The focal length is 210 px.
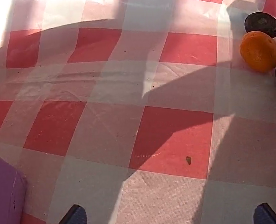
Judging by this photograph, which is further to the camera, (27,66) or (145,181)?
(27,66)

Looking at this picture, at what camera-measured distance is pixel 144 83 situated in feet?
0.619

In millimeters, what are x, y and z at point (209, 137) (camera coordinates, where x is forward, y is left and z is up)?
(146, -52, -18)

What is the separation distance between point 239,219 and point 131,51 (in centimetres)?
19.1

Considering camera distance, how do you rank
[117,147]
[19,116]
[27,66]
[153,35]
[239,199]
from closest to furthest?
1. [239,199]
2. [117,147]
3. [19,116]
4. [153,35]
5. [27,66]

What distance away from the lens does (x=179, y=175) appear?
0.438 ft

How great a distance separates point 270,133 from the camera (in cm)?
13.6

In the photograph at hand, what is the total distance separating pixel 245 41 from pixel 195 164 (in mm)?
122

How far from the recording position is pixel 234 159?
131 millimetres

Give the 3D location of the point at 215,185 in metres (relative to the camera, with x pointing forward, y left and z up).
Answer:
(0.124, -0.052, -0.049)

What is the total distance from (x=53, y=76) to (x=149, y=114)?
132 millimetres

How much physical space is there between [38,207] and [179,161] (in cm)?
12.0

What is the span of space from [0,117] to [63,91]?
96 millimetres

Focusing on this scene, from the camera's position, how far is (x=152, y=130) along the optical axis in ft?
0.521

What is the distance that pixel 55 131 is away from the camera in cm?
18.0

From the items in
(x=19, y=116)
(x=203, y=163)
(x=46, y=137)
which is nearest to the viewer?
(x=203, y=163)

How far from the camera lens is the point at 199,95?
169 mm

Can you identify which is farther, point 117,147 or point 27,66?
point 27,66

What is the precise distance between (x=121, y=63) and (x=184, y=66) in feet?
0.211

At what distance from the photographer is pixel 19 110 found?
0.211m

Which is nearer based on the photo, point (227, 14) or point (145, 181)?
point (145, 181)

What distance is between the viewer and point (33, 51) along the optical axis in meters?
0.255

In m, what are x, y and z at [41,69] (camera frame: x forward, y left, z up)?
(0.244, 0.125, 0.058)
